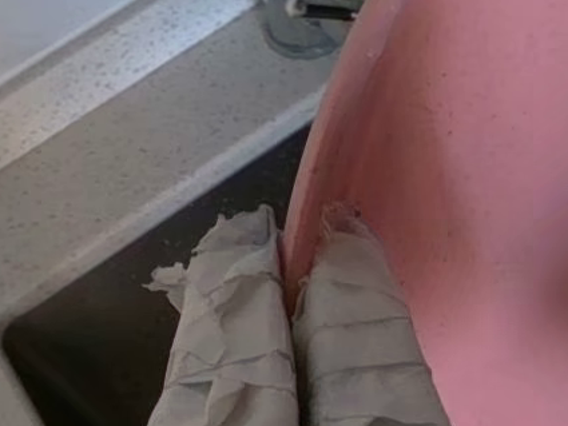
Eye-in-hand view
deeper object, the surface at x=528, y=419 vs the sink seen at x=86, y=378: The sink seen at x=86, y=378.
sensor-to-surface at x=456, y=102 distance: 5.9 inches.
